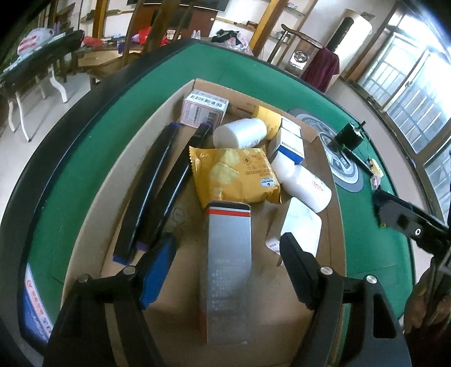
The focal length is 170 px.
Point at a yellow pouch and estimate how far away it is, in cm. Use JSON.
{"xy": [232, 175], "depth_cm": 12.8}
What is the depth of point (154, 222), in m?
0.11
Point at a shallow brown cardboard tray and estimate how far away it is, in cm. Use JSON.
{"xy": [279, 320], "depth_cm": 11.1}
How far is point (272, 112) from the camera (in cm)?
18.8
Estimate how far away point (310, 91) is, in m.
0.52
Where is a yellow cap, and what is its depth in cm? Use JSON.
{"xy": [271, 119], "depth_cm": 18.2}
